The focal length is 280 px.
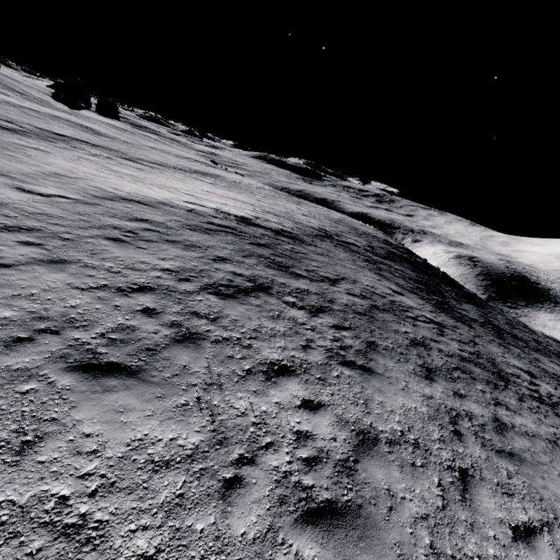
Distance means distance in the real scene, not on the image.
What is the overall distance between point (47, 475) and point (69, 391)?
1238mm

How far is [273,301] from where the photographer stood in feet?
30.8

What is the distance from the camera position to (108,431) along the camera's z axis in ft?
12.7

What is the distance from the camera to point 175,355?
5582 millimetres

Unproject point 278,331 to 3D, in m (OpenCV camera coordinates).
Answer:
(-0.04, 1.42, 7.77)

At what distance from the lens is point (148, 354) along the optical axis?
211 inches

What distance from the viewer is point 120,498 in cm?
324

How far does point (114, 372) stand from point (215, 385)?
1739mm

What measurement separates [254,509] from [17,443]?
9.91 feet

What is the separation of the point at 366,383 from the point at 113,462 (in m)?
5.57

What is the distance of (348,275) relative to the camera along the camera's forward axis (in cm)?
1620

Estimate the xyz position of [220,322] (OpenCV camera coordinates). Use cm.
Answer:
(-153, 108, 712)

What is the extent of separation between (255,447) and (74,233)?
8496 mm

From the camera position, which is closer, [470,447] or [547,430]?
[470,447]

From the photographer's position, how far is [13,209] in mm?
8883

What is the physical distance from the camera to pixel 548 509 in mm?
5699

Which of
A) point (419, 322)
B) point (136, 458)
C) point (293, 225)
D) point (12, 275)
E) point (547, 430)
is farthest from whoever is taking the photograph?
point (293, 225)

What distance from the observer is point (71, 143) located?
2322 centimetres

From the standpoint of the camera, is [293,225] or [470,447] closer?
[470,447]

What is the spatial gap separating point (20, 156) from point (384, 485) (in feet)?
69.4

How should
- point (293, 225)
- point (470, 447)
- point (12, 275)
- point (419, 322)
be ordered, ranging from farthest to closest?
1. point (293, 225)
2. point (419, 322)
3. point (470, 447)
4. point (12, 275)

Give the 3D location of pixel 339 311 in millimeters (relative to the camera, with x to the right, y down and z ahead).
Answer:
(2253, 1218, 10680)

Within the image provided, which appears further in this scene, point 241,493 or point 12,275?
point 12,275
